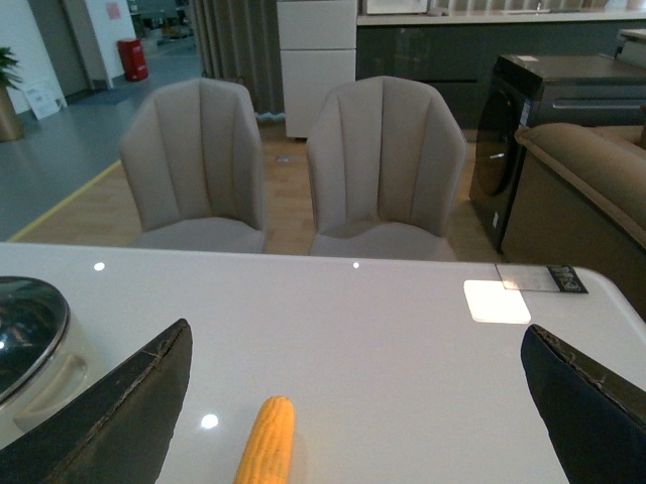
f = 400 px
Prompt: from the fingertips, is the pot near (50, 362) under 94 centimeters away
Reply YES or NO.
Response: YES

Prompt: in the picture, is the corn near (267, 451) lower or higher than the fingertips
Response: lower

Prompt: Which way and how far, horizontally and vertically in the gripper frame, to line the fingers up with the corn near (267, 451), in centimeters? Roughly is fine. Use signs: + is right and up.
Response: (-6, -29)

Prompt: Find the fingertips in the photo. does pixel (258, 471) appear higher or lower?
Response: lower

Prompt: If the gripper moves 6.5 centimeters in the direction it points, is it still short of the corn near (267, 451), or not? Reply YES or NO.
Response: YES

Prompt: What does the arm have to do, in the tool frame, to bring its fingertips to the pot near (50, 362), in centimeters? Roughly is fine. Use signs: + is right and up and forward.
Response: (-27, -21, 19)

